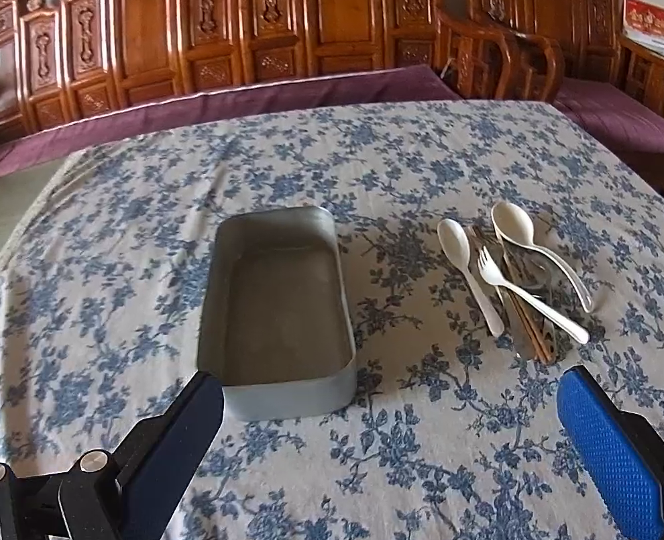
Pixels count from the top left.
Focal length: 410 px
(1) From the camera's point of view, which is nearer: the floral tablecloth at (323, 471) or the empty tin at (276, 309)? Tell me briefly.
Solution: The floral tablecloth, it seems.
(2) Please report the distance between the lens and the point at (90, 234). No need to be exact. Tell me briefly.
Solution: Roughly 21 in from the viewpoint.
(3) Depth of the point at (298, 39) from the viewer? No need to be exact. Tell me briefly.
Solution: It's about 49 in away.
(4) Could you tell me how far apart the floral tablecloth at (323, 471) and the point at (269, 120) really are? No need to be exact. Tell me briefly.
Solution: 25 in or so.
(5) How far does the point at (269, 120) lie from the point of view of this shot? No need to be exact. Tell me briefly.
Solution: 29 in, roughly.
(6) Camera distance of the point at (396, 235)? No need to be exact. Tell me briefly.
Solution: Close to 19 in.
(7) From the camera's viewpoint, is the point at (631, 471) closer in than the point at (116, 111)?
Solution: yes
